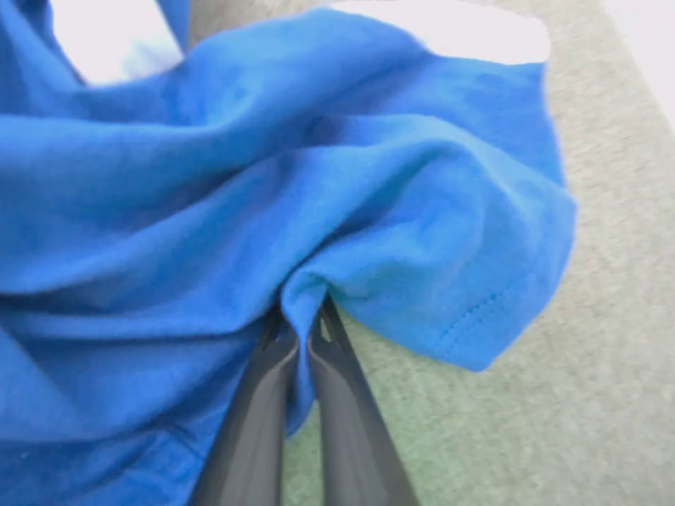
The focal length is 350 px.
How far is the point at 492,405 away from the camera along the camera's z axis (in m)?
0.129

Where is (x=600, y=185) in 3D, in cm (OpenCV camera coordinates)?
(12.0, -3.1, 16.8)

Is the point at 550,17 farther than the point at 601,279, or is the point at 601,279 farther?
the point at 550,17

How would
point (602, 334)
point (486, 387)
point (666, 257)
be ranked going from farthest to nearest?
point (666, 257) → point (602, 334) → point (486, 387)

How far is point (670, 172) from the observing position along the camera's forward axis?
0.190m

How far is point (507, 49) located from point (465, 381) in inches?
5.81

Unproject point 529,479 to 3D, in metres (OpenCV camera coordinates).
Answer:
(0.068, 0.081, 0.129)

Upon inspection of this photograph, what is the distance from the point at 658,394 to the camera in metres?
0.155

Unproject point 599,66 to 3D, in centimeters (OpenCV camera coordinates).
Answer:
(13.5, -9.6, 18.6)

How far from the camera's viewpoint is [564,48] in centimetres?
18.0

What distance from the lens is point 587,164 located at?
0.550 ft

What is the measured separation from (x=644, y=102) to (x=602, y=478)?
7.37 inches

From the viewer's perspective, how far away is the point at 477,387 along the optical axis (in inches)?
5.05

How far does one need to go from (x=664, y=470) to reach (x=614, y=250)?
94 mm

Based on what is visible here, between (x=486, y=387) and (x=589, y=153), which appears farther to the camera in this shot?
(x=589, y=153)

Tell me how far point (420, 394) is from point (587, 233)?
10.5cm

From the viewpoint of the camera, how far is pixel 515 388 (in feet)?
0.436

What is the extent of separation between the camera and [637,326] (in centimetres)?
15.8

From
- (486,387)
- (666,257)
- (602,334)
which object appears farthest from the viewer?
(666,257)

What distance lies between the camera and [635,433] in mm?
148

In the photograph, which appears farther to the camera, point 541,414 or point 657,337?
point 657,337

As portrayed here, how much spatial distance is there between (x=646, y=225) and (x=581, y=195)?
0.136ft

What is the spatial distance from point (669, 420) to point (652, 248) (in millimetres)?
76
